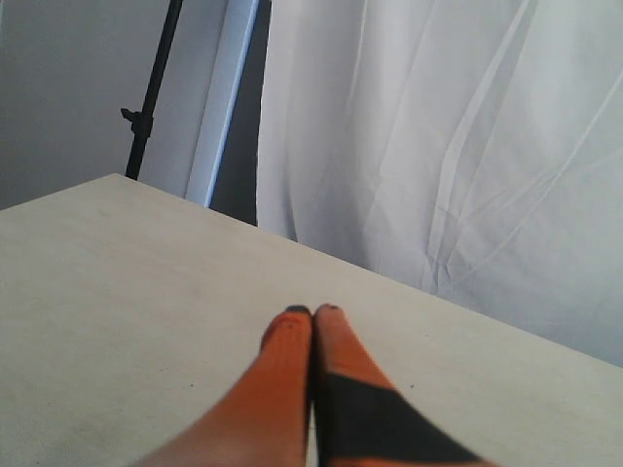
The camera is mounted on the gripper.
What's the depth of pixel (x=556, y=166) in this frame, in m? approximately 0.742 meters
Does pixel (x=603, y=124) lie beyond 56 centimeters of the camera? yes
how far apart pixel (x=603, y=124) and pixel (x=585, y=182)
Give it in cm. approximately 8.9 centimeters
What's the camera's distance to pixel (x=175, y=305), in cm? approximately 49.8 centimeters
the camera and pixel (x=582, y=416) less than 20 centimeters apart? no
